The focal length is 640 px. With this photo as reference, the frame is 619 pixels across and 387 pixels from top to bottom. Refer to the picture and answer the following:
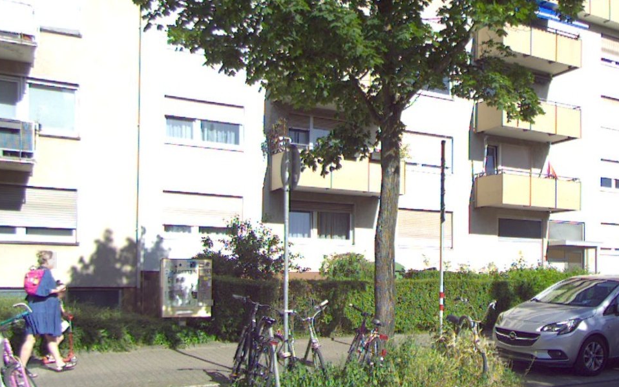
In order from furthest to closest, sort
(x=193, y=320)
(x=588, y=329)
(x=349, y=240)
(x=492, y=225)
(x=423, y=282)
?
1. (x=492, y=225)
2. (x=349, y=240)
3. (x=423, y=282)
4. (x=193, y=320)
5. (x=588, y=329)

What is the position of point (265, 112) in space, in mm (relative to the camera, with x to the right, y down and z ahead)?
(-1359, -2421, 20618)

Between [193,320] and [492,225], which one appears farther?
[492,225]

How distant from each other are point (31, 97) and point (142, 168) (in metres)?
3.31

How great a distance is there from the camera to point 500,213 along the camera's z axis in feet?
82.0

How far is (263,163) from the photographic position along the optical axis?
20.4 m

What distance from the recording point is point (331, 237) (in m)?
21.3

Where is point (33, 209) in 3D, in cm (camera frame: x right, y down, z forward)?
(-734, 44, 1752)

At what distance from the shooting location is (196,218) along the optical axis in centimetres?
1977

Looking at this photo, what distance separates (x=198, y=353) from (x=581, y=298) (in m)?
6.08

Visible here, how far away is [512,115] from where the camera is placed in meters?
10.3

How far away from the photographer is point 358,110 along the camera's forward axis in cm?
985

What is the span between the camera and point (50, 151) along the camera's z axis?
17765 millimetres

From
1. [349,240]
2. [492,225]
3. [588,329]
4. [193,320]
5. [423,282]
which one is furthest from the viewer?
[492,225]

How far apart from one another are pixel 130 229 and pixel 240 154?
403 cm

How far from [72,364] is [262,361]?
3.25 m

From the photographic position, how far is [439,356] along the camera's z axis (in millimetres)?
8207

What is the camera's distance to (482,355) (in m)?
8.56

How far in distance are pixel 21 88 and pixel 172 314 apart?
8.50 metres

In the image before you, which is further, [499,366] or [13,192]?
[13,192]

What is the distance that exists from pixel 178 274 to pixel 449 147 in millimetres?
14758

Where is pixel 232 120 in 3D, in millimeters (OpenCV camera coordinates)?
(-2380, -2177, 20626)

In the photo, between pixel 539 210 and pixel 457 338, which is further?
pixel 539 210
